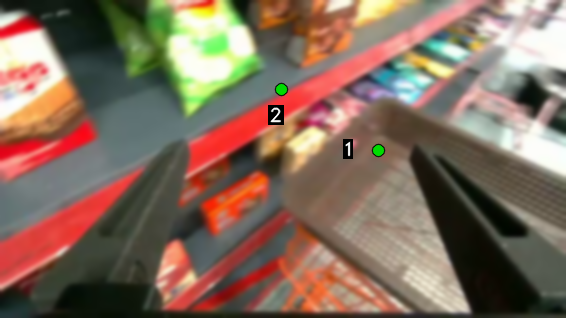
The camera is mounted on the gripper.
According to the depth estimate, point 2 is 18.0 inches from the camera.
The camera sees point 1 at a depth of 21.1 inches.
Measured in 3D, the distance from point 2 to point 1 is 8.6 inches.
